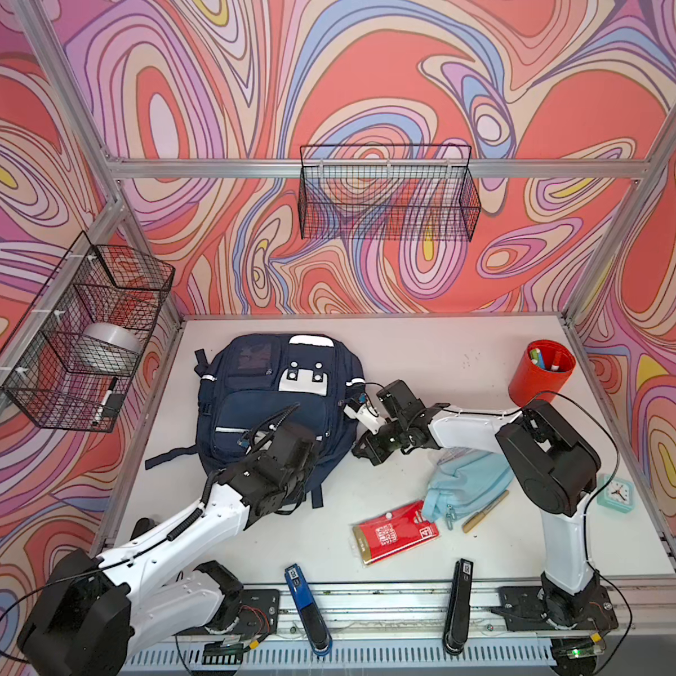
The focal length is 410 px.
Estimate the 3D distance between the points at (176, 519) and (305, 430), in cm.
23.7
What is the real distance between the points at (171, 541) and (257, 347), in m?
0.625
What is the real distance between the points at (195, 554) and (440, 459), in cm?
58.1
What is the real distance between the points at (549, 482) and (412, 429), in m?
0.281
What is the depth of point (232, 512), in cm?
54.0
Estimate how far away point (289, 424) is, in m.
0.674
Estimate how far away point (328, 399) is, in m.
0.946
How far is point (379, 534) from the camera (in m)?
0.828
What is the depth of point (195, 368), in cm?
107.6
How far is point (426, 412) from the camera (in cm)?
76.9
